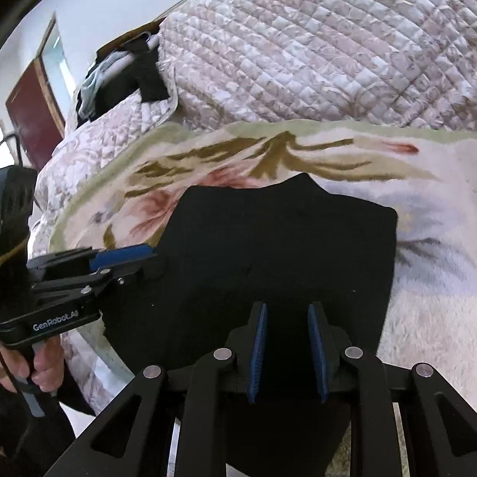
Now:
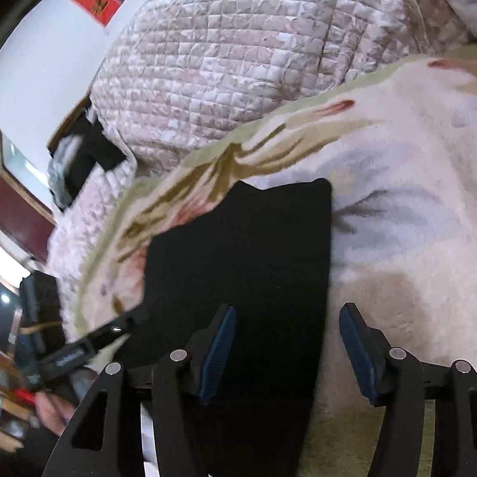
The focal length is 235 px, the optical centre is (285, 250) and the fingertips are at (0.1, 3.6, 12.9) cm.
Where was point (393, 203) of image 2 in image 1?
[444, 254]
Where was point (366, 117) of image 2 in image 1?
[430, 171]
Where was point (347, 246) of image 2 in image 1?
[403, 275]
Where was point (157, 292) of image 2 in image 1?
[179, 248]
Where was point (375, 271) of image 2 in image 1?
[425, 303]
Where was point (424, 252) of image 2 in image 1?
[462, 301]
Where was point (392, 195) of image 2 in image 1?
[444, 248]
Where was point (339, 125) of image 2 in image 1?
[407, 167]
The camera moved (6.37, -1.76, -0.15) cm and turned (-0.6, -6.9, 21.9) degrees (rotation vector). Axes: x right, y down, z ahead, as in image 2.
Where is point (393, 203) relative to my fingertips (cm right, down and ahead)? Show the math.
Match in image 1: (444, 254)
Lens distortion: too large to triangulate
Depth ~ 14.0 cm
Right of the camera ~ 7.0 cm
Down from the camera ~ -3.1 cm
From the fingertips = (right, down, depth) - fingertips = (7.0, -3.1, 14.0) - (0.1, 3.6, 12.9) = (6.9, -6.7, 1.1) cm
Would the fingertips close on that exact spot? no
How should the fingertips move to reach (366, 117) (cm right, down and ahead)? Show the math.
Match in image 1: (430, 171)
Lens distortion: too large to triangulate
Depth ~ 21.0 cm
Right of the camera ~ 8.6 cm
Down from the camera ~ -14.2 cm
From the fingertips = (right, down, depth) - fingertips = (8.6, -14.2, 21.0) - (0.1, 3.6, 12.9) = (8.5, -17.8, 8.1) cm
Would the fingertips close on that exact spot? no
